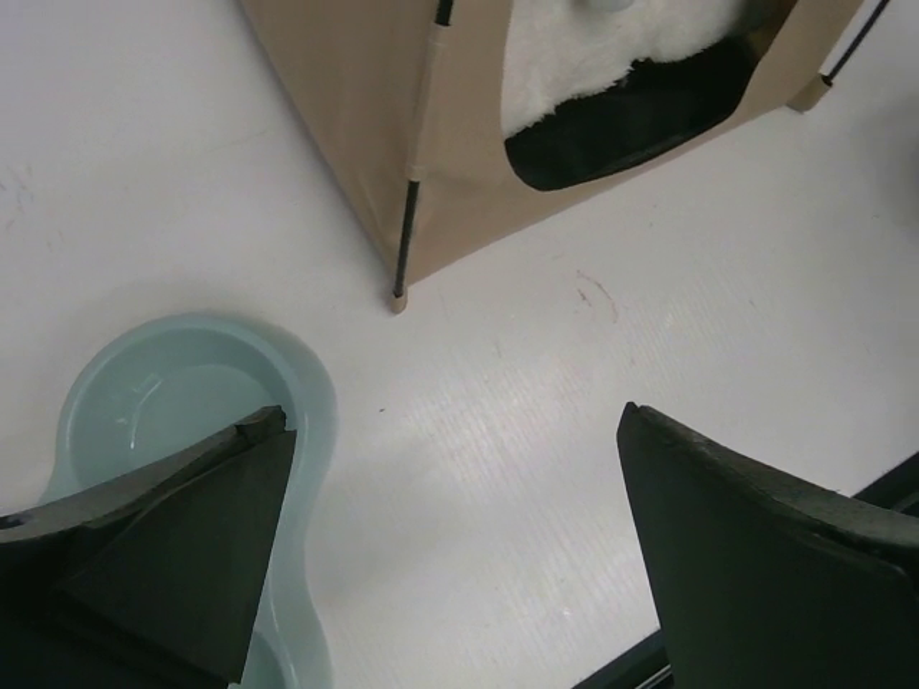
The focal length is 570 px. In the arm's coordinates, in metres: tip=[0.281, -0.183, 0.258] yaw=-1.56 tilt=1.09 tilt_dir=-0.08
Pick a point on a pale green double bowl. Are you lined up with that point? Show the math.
Pale green double bowl: pixel (160, 416)
Going straight down, the gripper lands at: (400, 447)
Offset right in the picture ≈ -0.153 m
Offset up in the picture ≈ 0.017 m
Picture right, in the arm's axes = (cos(yaw), sin(yaw)) = (cos(-1.56), sin(-1.56)) = (0.011, -1.000)
Picture up, in the arm's axes = (-sin(yaw), cos(yaw)) = (1.000, 0.011)
Move = offset right × picture right + offset up × picture up = -0.153 × (0.011, -1.000) + 0.017 × (1.000, 0.011) = (0.015, 0.153) m
New position = tip + move = (0.281, -0.183) + (0.015, 0.153) = (0.296, -0.030) m
Distance to move = √(0.015² + 0.153²) = 0.154 m
Lined up (within 0.02 m)? 0.154 ≥ 0.02, so no
